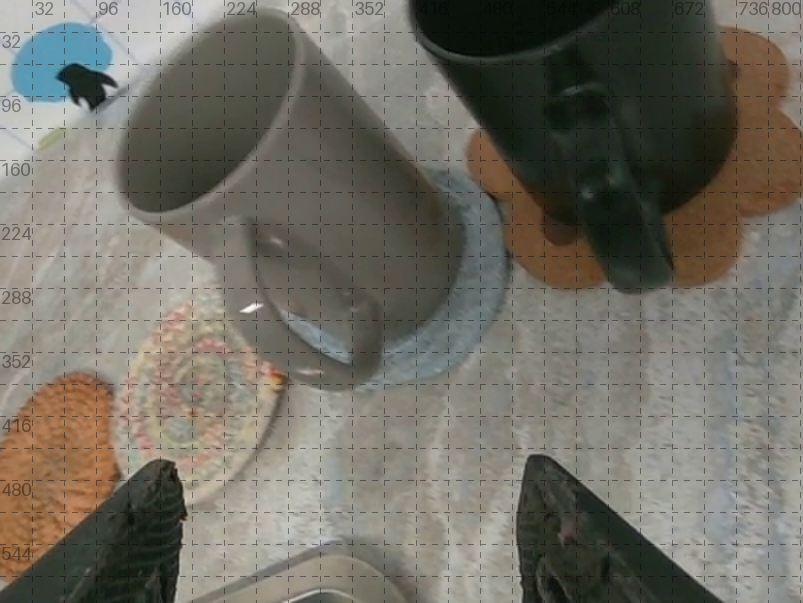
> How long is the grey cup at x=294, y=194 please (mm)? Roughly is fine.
135 millimeters
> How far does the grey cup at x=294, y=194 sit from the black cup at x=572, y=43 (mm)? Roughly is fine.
86 millimeters
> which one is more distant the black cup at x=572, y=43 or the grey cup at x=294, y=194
The grey cup
